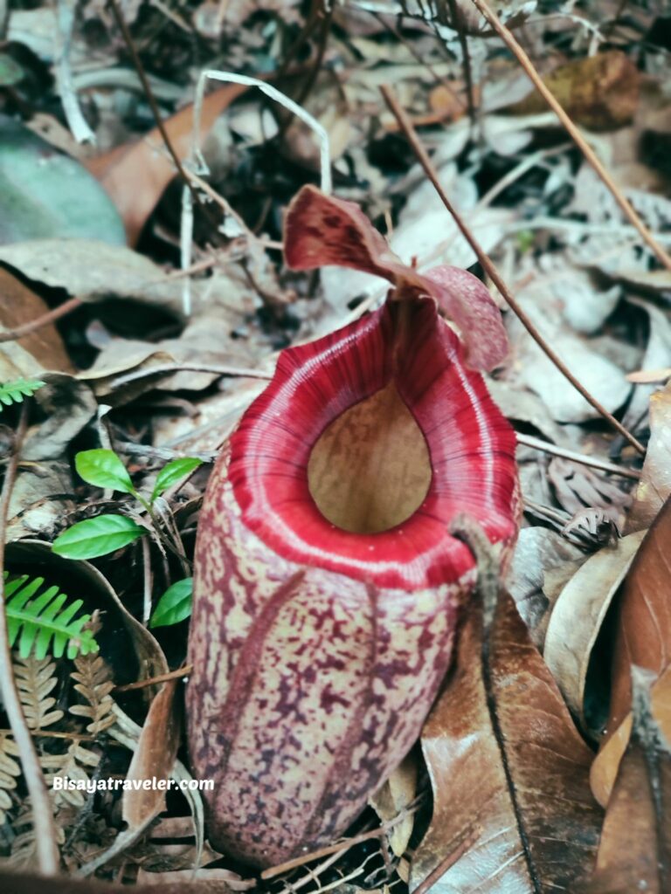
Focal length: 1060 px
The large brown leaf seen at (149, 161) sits 15.8 inches from the camera.
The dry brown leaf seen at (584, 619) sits 11.2 inches from the camera.
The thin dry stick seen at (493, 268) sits 11.5 inches from the camera.
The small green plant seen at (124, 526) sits 11.3 inches from the camera.
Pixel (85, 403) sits 12.6 inches from the camera.
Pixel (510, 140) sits 17.9 inches from the camera.
